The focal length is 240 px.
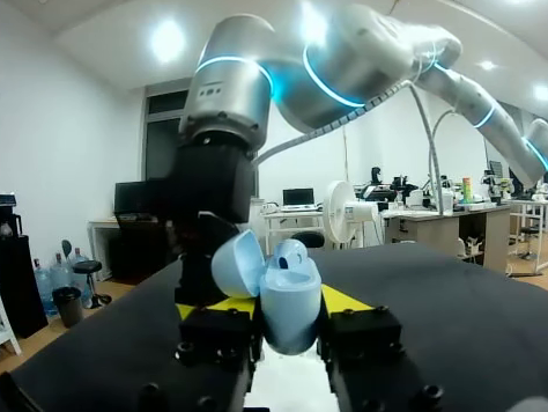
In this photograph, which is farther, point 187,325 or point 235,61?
point 235,61

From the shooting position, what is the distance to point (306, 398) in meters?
0.139

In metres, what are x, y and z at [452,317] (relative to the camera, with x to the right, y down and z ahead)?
(0.214, 0.140, 0.214)

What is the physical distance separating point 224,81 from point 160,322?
30.4 centimetres

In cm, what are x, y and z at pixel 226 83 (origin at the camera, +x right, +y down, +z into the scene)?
(-5.0, -12.1, 21.8)

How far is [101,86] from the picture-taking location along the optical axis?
2054 millimetres

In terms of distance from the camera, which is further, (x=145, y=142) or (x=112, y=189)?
(x=145, y=142)

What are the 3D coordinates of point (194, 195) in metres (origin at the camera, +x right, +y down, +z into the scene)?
(-0.067, -0.009, 0.200)

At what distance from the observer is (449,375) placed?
0.413ft

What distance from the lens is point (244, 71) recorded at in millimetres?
225

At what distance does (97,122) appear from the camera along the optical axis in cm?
210.7

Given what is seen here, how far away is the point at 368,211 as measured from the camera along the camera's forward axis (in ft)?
3.657

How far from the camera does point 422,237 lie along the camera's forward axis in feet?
4.315

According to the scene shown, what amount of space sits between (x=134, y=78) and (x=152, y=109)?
23.29 inches

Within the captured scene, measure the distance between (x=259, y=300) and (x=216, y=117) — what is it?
0.169 metres

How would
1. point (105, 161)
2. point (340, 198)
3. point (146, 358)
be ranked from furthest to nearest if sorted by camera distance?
point (105, 161), point (340, 198), point (146, 358)

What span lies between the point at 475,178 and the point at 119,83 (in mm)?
4953

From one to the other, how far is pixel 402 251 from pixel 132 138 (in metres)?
3.328

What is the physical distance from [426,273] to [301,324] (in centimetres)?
39.9

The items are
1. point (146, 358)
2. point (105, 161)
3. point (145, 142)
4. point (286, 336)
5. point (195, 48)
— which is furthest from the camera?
point (145, 142)

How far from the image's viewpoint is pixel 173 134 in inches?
114.67

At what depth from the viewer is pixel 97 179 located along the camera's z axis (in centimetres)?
218.8

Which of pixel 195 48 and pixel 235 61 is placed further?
pixel 195 48
